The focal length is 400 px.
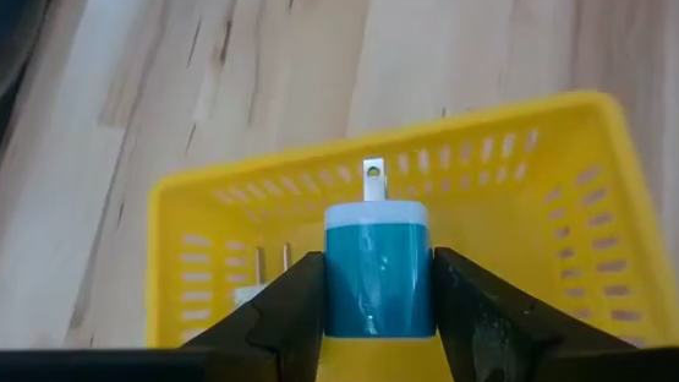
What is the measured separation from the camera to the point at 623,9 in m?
0.17

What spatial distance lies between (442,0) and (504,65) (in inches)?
1.86

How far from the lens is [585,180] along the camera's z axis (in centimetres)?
12.1

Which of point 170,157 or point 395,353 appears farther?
point 170,157

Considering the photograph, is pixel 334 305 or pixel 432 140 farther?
pixel 432 140

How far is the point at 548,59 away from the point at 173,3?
21.4 centimetres

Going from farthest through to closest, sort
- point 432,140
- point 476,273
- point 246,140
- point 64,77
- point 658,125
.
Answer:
point 64,77 > point 246,140 > point 658,125 > point 432,140 > point 476,273

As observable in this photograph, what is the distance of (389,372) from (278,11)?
0.628ft

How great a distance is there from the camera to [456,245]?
0.16 metres

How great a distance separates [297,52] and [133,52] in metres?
0.11

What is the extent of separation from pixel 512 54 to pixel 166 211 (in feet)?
0.53

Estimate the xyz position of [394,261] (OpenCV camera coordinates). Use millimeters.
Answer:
(13, 17, 95)

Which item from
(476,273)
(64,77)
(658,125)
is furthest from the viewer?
(64,77)

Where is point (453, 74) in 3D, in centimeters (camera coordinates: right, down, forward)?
(5.3, -5.4, 18.5)

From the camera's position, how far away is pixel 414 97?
0.19m

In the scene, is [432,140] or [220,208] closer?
[432,140]

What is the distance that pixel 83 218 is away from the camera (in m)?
0.22

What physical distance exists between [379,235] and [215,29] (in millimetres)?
186

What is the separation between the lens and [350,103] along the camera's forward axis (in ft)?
0.64

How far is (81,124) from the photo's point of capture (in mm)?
240

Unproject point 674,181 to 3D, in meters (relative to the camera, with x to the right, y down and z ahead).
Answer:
(0.129, -0.004, 0.149)

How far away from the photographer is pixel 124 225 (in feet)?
0.70

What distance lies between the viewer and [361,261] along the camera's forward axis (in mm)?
96
